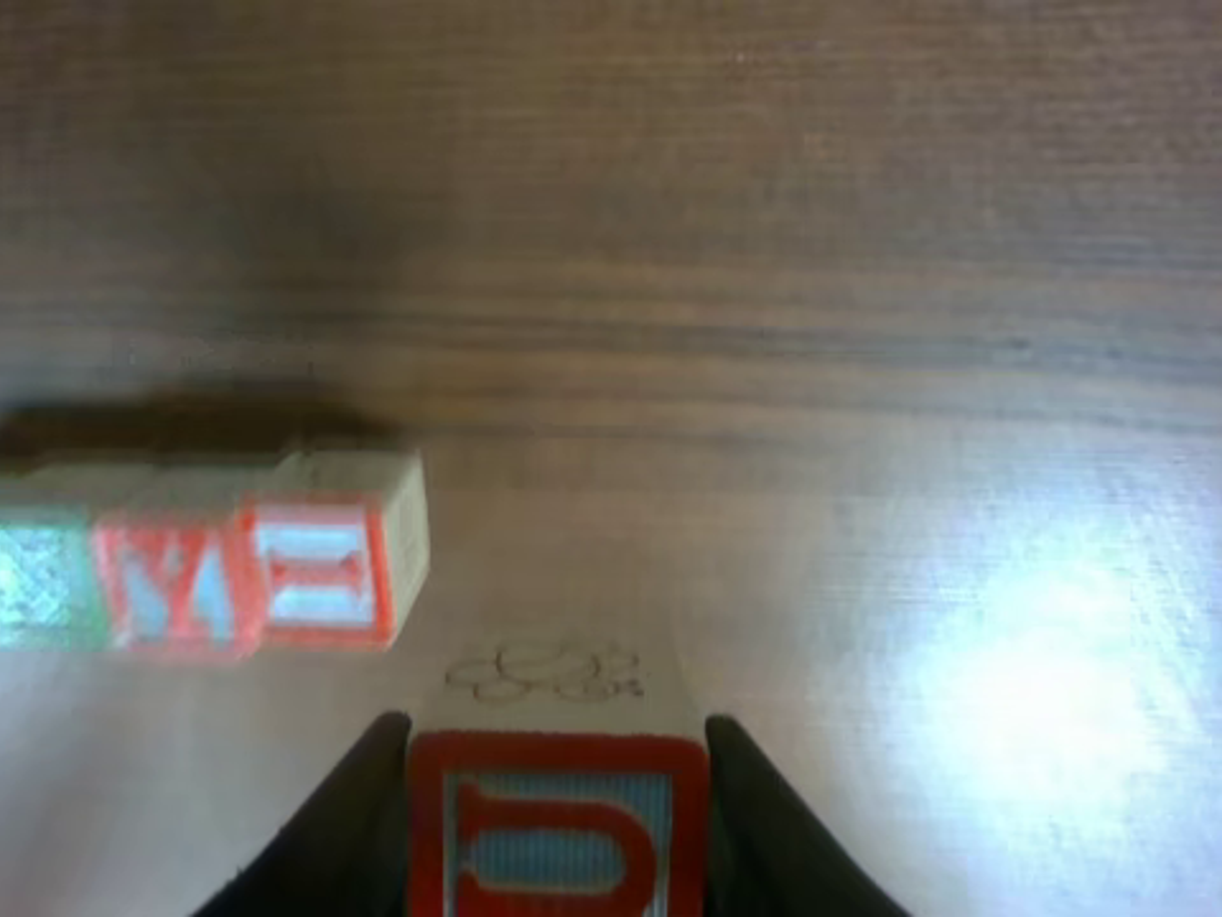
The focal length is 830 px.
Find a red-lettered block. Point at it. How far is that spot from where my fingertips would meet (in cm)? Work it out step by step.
Where the fingertips would meet: at (551, 759), depth ≈ 9.5 cm
Red-lettered block: at (556, 752), depth ≈ 7.2 cm
Forward = object depth - fingertip depth = 7.2 - 9.5 = -2.3 cm
Right of the fingertips ≈ 0.0 cm
Down from the fingertips ≈ -0.9 cm
Distance = sqrt(forward^2 + right^2 + down^2) = sqrt((-2.3)^2 + 0.0^2 + (-0.9)^2) = 2.5 cm
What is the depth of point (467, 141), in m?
0.156
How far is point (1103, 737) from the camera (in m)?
0.190
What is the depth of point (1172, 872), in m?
0.203
